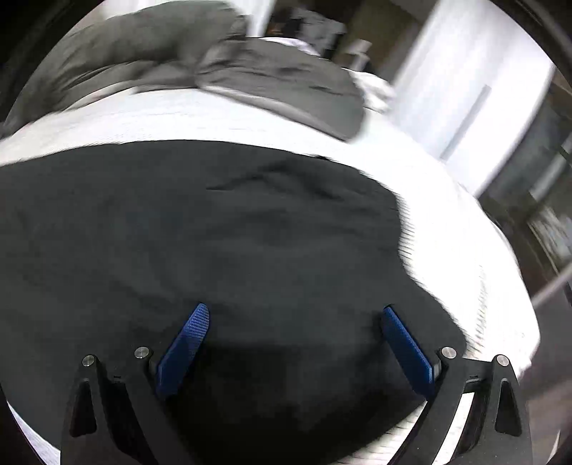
Which is farther from the spot the photo was taken from, the spot at pixel (234, 297) or the spot at pixel (299, 404)?
the spot at pixel (234, 297)

Checking: how far is the spot at pixel (436, 145) from my camera right now?
approx. 150.7 centimeters

How far away from the viewer does the spot at pixel (413, 351) sit?
approx. 7.5 centimeters

